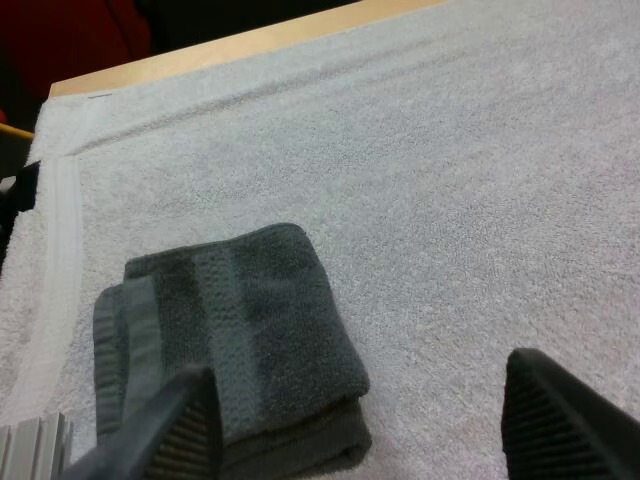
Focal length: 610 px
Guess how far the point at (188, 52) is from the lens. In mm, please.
668 mm.
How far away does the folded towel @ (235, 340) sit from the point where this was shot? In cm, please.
33.7 cm.
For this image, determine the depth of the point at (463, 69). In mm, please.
544 mm.
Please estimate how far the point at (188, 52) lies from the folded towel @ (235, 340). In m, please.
0.437 m.
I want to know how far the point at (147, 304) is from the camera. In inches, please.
14.4 in.
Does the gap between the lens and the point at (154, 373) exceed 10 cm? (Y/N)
Y.
